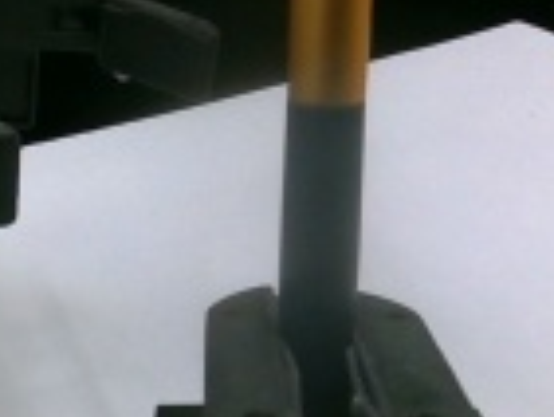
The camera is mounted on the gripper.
Does the spot at pixel (335, 289) or the spot at pixel (504, 119) sit farther from the camera?
=> the spot at pixel (504, 119)
camera to the spot at pixel (548, 96) distance pls
Answer in m.
=> about 0.538 m
Who's closer to the camera, the spot at pixel (155, 139) or the spot at pixel (21, 222)?
=> the spot at pixel (21, 222)
What distance is the spot at pixel (540, 64) from the camera at, in m?
=> about 0.579 m
Measure the straight-line distance from the spot at pixel (13, 245) to the spot at pixel (504, 119). Answer in m.
=> about 0.290 m
Checking: how far is the spot at pixel (13, 245) from my camera right now, in m?
=> about 0.444 m
Quick check: how far is the spot at pixel (548, 96) from the spot at pixel (21, 222), in m?
=> about 0.322 m
